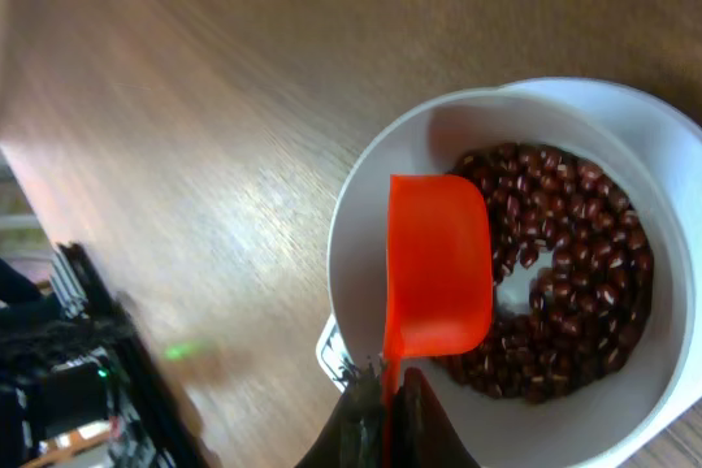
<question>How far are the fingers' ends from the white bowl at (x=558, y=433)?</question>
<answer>Roughly 7.1 cm</answer>
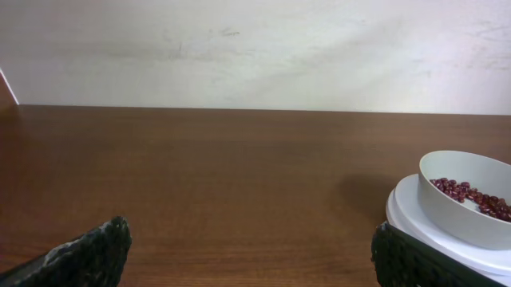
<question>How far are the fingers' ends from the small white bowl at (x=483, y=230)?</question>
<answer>Roughly 24.7 cm</answer>
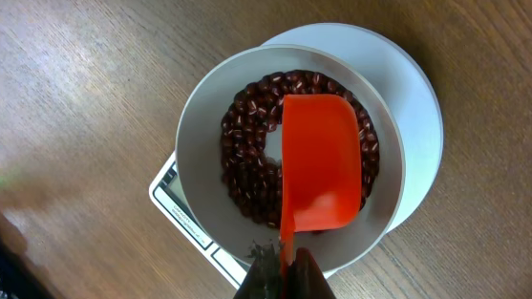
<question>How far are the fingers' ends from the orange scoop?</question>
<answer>Roughly 4.0 cm</answer>
